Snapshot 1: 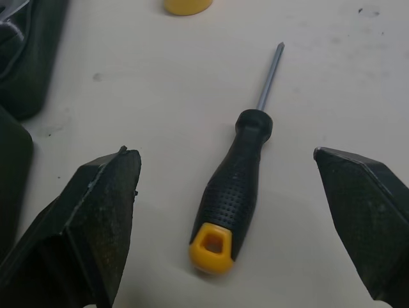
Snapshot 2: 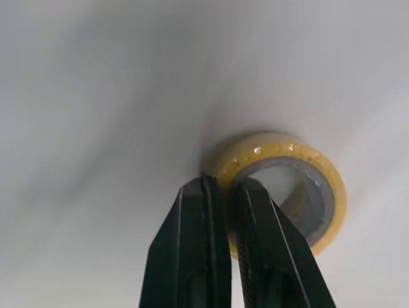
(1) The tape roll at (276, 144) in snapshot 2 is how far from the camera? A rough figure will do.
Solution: 8 centimetres
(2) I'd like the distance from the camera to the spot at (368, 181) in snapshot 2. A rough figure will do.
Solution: 10 centimetres
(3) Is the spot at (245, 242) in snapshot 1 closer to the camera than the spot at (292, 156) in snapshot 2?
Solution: no
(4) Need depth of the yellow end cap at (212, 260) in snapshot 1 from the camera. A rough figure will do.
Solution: 10 centimetres
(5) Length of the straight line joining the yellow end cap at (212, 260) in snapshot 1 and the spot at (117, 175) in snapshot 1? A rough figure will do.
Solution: 6 centimetres
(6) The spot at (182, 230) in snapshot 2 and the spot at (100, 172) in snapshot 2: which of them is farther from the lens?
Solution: the spot at (100, 172) in snapshot 2
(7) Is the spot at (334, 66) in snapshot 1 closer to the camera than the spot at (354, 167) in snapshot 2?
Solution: no
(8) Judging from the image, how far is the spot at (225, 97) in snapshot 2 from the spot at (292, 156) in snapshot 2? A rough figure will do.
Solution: 3 centimetres
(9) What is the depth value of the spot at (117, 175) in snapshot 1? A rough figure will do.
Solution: 8 centimetres
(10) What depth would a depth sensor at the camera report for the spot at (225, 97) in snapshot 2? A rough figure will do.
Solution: 9 centimetres
